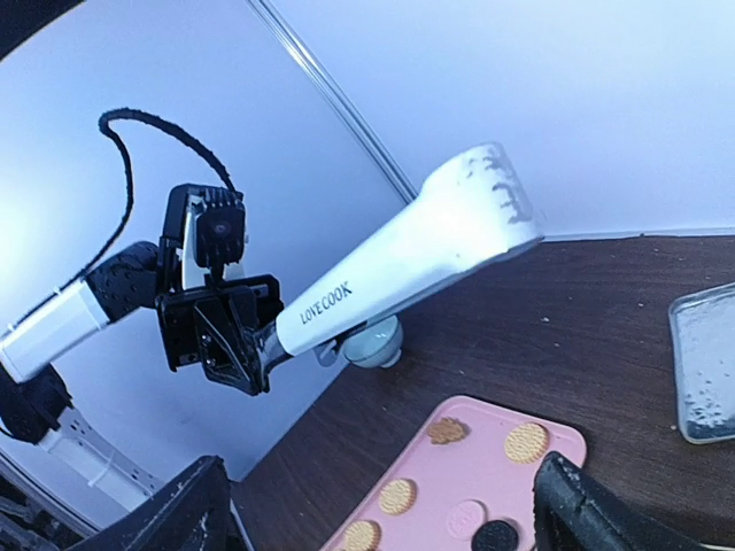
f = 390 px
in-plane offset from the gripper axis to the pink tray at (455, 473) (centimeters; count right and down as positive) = 9.2, 28.5
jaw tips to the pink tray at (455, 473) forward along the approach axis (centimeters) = 21.3
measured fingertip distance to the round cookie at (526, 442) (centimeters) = 34.1
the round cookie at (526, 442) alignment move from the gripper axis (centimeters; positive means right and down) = 16.0, 22.5
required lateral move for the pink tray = right
